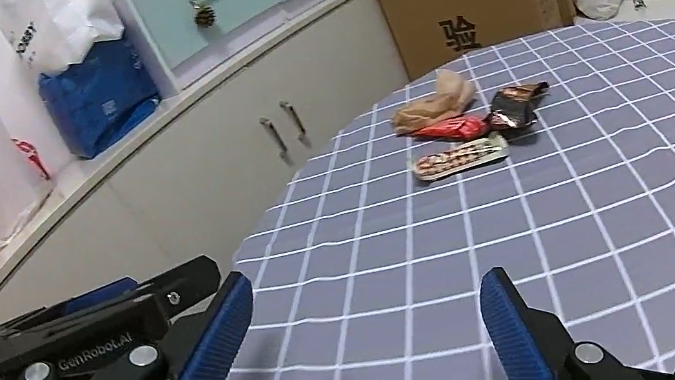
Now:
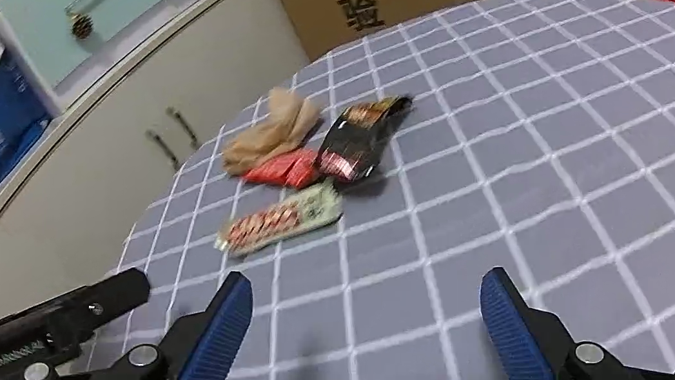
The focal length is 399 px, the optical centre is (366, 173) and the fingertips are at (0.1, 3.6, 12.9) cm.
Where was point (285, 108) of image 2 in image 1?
[453, 83]
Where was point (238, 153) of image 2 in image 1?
[413, 114]
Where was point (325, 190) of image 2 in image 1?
[496, 138]
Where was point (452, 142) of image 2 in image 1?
[582, 114]
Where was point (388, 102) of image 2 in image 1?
[531, 86]
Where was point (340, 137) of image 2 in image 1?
[501, 105]
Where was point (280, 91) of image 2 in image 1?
[447, 72]
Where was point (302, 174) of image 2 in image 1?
[472, 129]
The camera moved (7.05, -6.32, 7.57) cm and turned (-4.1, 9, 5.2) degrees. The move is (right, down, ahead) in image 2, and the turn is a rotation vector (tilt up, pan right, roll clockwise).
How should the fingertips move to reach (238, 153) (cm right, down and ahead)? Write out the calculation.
In image 1: (413, 114)
Lens distortion: small
Corrected for the turn = (413, 114) rotated by (4.1, -9, -5.2) degrees = (343, 84)
Parallax in x = 343 − 238 = 105 px
Pixels from centre = 343 − 366 = -23 px
Depth = (focal length × move right − pixels from centre × move ahead) ÷ parallax = (399 × 7.05 − (-23) × 7.57) ÷ 105 = (2812.95 − (-174.11)) ÷ 105 = 2987.06 ÷ 105 = 28.4 cm
Right of the camera ≈ -9.5 cm
Down from the camera ≈ -1.5 cm
From the fingertips = (right, down, depth) − fingertips = (-9.5, -1.5, 28.4) − (0.1, 3.6, 12.9) = (-9.6, -5.1, 15.5) cm
Between the fingers? no
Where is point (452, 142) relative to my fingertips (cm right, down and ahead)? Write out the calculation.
In image 1: (582, 114)
Lens distortion: too large to triangulate
Estimated depth ≈ 22.5 cm
Right of the camera ≈ 5.0 cm
Down from the camera ≈ -1.8 cm
From the fingertips = (right, down, depth) − fingertips = (5.0, -1.8, 22.5) − (0.1, 3.6, 12.9) = (4.9, -5.4, 9.6) cm
Between the fingers? no
